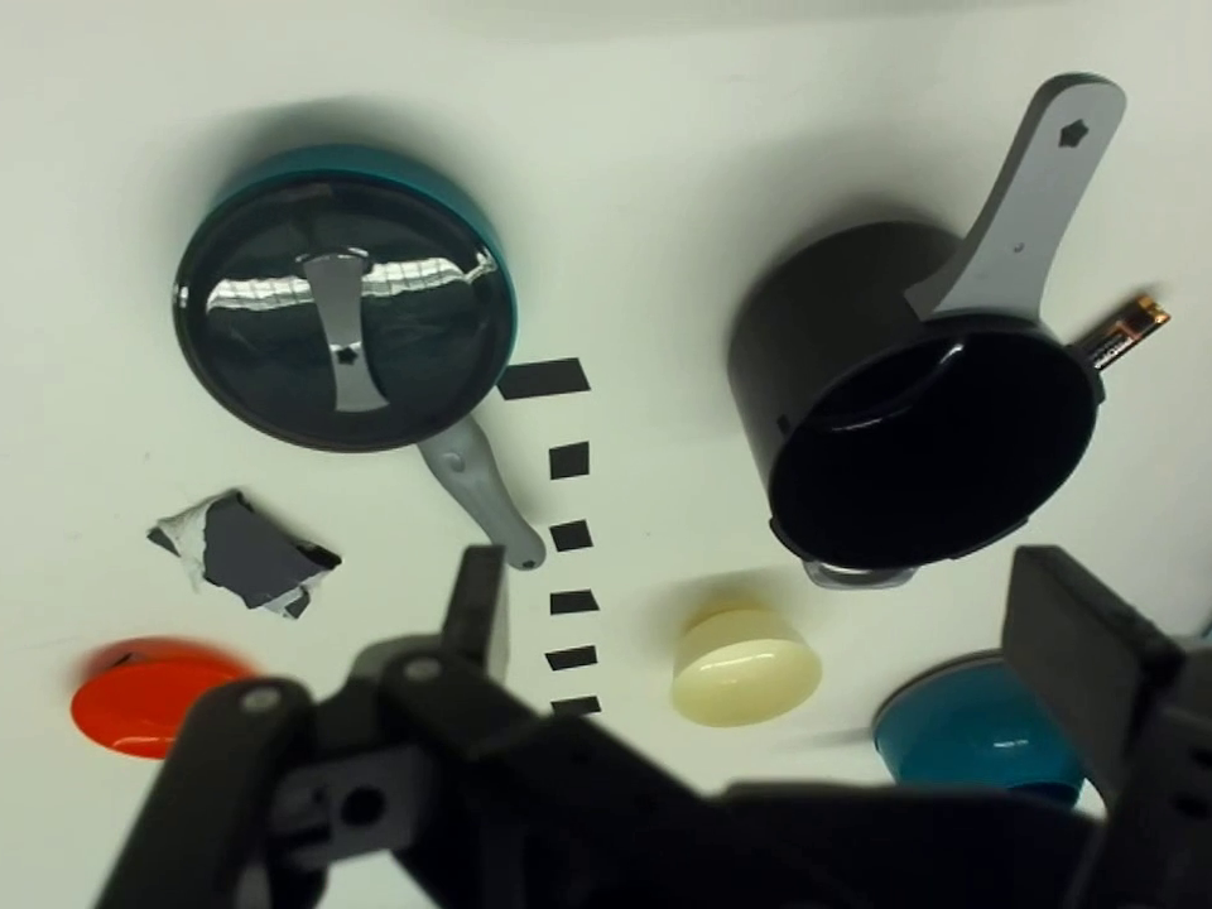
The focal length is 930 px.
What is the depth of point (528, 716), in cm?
10.0
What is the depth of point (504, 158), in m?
0.318
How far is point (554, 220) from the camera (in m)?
0.336
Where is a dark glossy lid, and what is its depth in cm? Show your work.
Location: (342, 282)
Edge pixels: (176, 311), (513, 311)
Size in the image = 513 - 176 = 337 px
True size ≈ 11.2 cm
Distance = focal length * true size / size in the image = 930 * 11.2 / 337 = 30.9 cm
